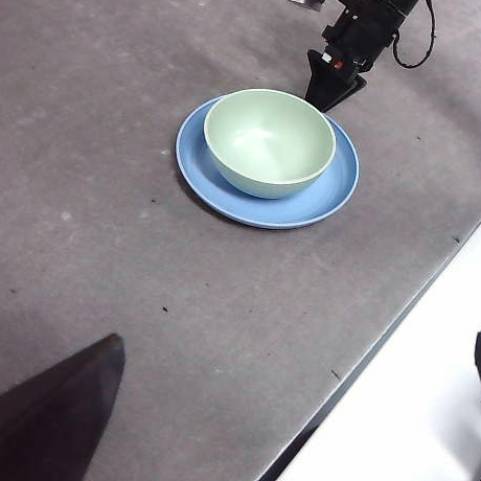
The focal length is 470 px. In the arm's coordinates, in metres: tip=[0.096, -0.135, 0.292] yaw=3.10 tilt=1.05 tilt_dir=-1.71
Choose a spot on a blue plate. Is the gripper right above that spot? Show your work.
Blue plate: pixel (313, 204)
Going straight down, the gripper lands: below the image
Offset right in the image ≈ 0.053 m
Offset up in the image ≈ 0.290 m
Image right, in the arm's axes = (cos(yaw), sin(yaw)) = (cos(3.10), sin(3.10)) = (-0.999, 0.042)
Image up, in the arm's axes = (-sin(yaw), cos(yaw)) = (-0.042, -0.999)
Move = offset right × image right + offset up × image up = 0.053 × (-0.999, 0.042) + 0.290 × (-0.042, -0.999) = (-0.065, -0.287) m
New position = tip + move = (0.096, -0.135) + (-0.065, -0.287) = (0.031, -0.422) m
Distance to move = √((-0.065)² + (-0.287)²) = 0.294 m
Lined up (within 0.02 m)? 0.294 ≥ 0.02, so no
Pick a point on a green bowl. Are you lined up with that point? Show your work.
Green bowl: pixel (271, 143)
Going straight down, the gripper lands: below the image
Offset right in the image ≈ 0.004 m
Offset up in the image ≈ 0.367 m
Image right, in the arm's axes = (cos(yaw), sin(yaw)) = (cos(3.10), sin(3.10)) = (-0.999, 0.042)
Image up, in the arm's axes = (-sin(yaw), cos(yaw)) = (-0.042, -0.999)
Move = offset right × image right + offset up × image up = 0.004 × (-0.999, 0.042) + 0.367 × (-0.042, -0.999) = (-0.019, -0.366) m
New position = tip + move = (0.096, -0.135) + (-0.019, -0.366) = (0.077, -0.501) m
Distance to move = √((-0.019)² + (-0.366)²) = 0.366 m
Lined up (within 0.02 m)? 0.366 ≥ 0.02, so no
